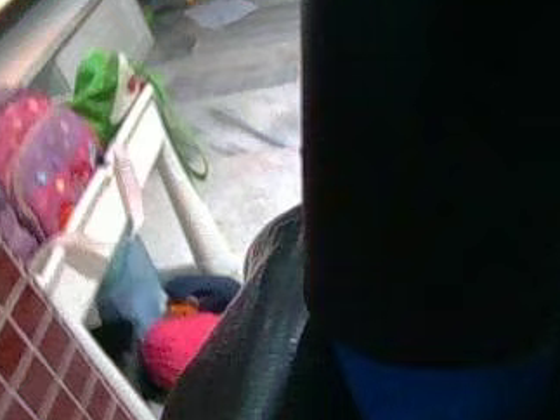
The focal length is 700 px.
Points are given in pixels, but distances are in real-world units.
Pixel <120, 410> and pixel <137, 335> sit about 34.9 cm from each other.
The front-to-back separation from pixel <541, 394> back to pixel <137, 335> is 110.7 cm.
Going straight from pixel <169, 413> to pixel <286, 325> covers 1.3 cm.
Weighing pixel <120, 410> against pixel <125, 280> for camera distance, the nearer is pixel <120, 410>.
